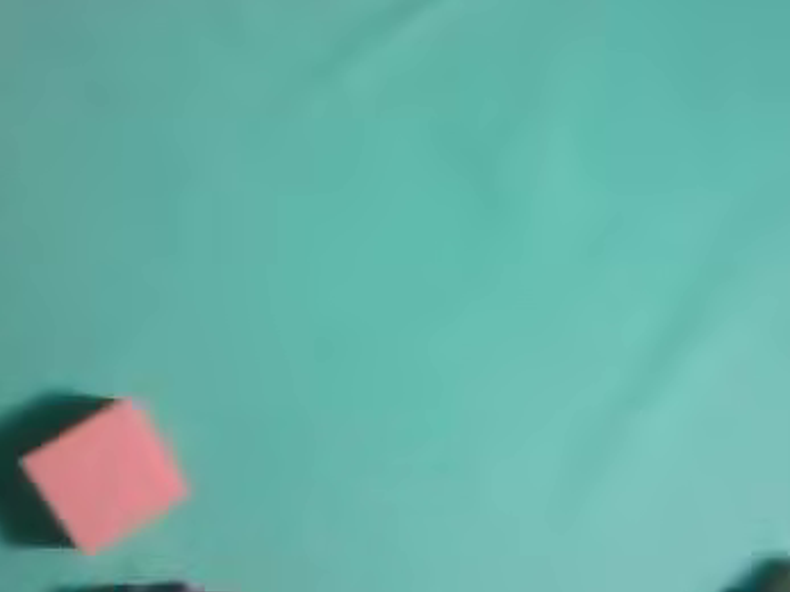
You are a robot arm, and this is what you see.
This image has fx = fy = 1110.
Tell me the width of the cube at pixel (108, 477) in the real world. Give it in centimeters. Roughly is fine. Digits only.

3

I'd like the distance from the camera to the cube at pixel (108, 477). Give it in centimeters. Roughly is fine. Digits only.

29

